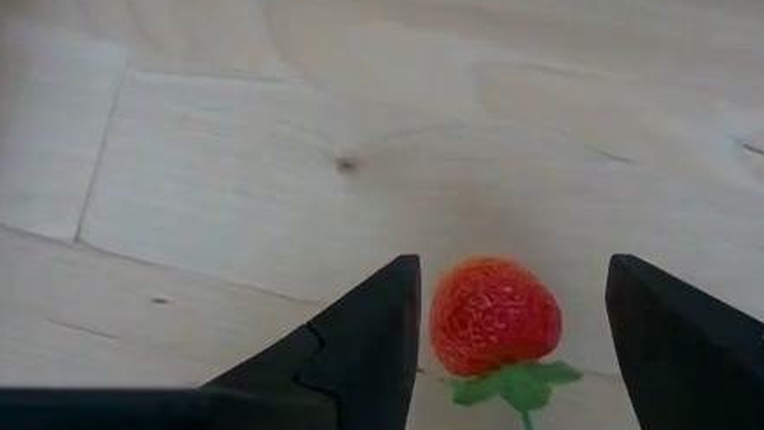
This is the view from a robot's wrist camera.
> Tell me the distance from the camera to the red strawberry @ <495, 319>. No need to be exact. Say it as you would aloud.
four inches
